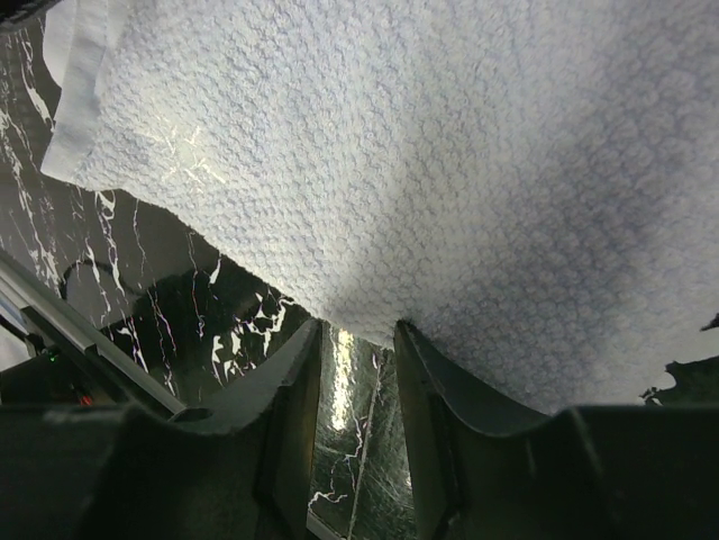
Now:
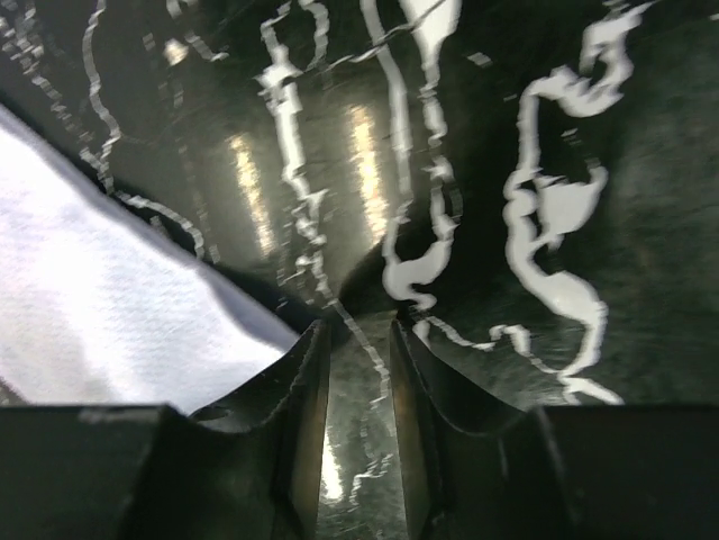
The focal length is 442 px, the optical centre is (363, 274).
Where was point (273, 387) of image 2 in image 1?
on the gripper
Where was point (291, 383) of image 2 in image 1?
on the gripper
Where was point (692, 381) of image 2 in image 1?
out of view
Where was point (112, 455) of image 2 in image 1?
on the gripper
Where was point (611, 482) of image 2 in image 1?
on the gripper
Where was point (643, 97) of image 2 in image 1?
out of view
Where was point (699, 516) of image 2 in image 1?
on the gripper
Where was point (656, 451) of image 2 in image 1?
on the gripper
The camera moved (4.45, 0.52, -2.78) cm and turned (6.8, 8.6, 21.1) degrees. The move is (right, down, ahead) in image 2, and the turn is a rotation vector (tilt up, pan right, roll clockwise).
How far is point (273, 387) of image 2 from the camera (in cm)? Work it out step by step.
Match in image 1: it moves with the camera, so can't triangulate
Estimated depth ≈ 9.0 cm
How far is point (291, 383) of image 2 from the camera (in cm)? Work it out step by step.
Match in image 1: it moves with the camera, so can't triangulate
Estimated depth ≈ 9.2 cm
